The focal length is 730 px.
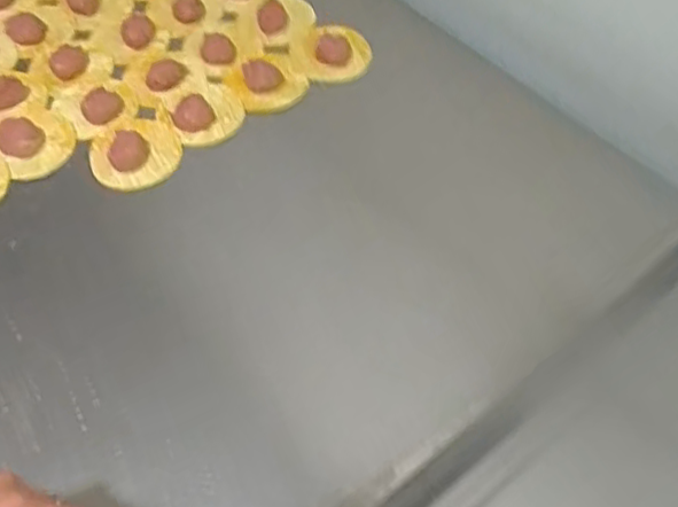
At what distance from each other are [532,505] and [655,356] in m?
0.15

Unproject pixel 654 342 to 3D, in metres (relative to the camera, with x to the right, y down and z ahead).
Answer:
(0.235, 0.066, 0.556)

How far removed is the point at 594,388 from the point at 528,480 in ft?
0.28

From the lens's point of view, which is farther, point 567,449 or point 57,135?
point 57,135

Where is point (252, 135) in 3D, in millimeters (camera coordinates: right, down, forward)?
(-81, -111, 692)

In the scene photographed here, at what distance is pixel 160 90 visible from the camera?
0.72 m

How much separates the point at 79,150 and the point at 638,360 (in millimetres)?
508

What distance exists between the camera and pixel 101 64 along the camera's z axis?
2.407 feet

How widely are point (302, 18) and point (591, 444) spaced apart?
1.664ft

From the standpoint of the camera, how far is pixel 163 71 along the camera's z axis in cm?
72.2

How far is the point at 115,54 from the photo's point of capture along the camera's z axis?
0.74 metres

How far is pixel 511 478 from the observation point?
1.637 feet

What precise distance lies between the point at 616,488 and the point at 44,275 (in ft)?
1.67

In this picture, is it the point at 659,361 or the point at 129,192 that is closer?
the point at 659,361

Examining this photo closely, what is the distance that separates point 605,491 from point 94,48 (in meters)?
0.62

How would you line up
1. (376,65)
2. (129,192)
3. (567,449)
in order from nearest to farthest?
1. (567,449)
2. (129,192)
3. (376,65)

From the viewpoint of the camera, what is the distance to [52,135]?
2.226ft

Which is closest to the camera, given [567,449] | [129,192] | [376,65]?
[567,449]

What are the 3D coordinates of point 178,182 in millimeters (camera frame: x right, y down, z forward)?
(-146, -64, 665)

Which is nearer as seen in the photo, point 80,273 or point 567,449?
point 567,449

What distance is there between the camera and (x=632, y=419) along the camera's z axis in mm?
532

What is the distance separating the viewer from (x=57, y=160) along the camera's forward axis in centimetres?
67.7

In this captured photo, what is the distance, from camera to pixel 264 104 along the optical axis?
0.70m
